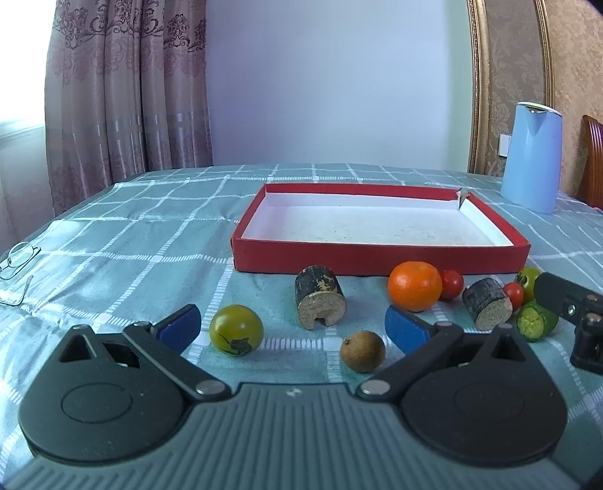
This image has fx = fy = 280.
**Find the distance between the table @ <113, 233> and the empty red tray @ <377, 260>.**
33.4 centimetres

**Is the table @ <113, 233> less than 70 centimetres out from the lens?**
yes

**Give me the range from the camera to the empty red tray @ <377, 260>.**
23.1 centimetres

